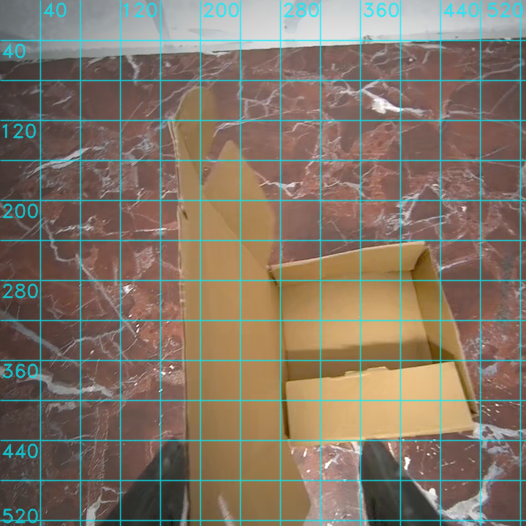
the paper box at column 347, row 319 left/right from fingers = right: 0.09 meters
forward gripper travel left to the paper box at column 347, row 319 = 0.22 meters
